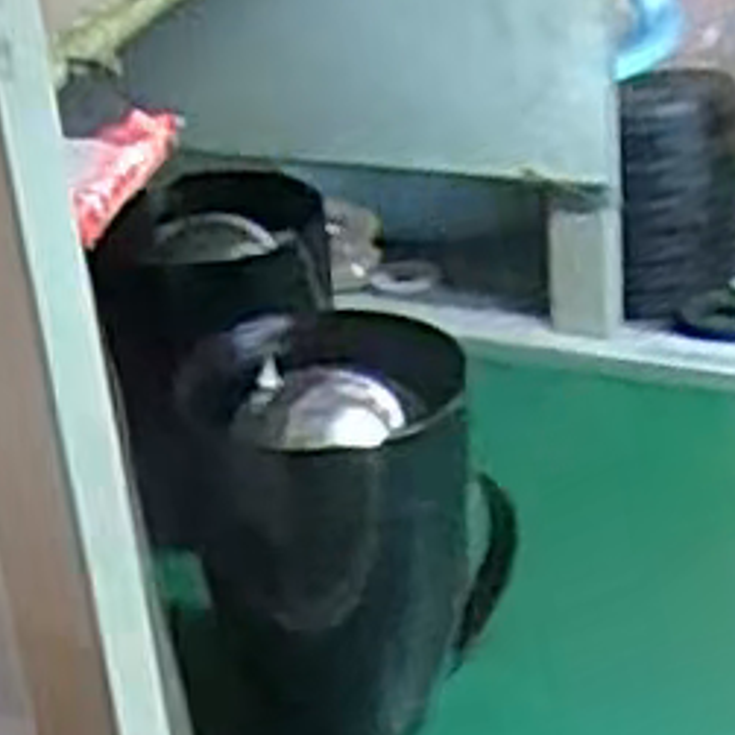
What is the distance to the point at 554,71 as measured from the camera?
3.735 ft

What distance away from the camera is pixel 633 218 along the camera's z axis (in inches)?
46.13

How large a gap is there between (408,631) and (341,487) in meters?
0.081

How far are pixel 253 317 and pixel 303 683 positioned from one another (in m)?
0.180

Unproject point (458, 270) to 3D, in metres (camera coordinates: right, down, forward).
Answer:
(0.064, -0.067, 1.206)

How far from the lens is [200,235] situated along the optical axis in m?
0.907

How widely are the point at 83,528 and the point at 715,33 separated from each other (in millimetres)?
1210

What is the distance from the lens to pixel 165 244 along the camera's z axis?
897mm

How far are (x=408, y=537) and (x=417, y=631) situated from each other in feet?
0.182

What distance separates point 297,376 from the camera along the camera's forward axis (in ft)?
2.579

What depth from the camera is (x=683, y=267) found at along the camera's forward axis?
1.195 meters

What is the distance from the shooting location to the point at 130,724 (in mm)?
666

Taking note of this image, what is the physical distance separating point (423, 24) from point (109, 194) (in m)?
0.572

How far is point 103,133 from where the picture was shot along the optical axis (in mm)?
601

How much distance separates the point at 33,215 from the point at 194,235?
1.124ft

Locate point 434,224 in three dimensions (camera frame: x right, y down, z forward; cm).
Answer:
(4.6, -9.8, 117.8)

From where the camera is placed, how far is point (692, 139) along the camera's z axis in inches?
46.11

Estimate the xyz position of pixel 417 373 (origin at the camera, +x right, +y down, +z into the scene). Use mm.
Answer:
(23, 3, 792)
